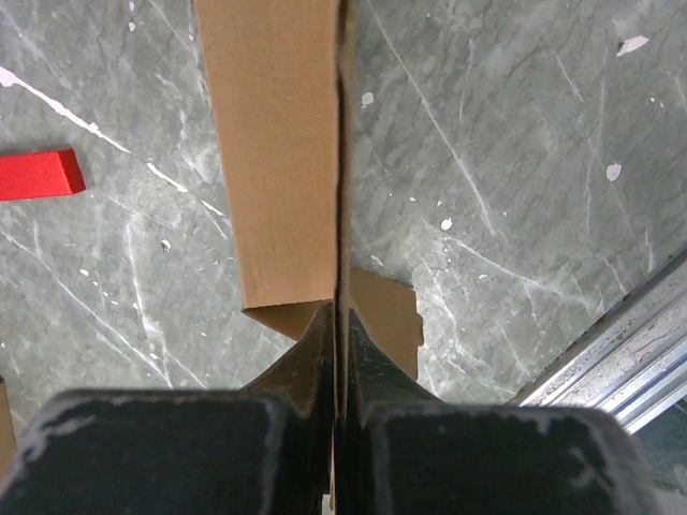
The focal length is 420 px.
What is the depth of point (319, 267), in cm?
19.8
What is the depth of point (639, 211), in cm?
26.8
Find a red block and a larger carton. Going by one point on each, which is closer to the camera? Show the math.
Red block: at (44, 174), depth ≈ 26.9 cm
Larger carton: at (271, 53), depth ≈ 15.1 cm
Compare the depths: 15.1 < 26.9
Closer: larger carton
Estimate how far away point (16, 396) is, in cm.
35.8
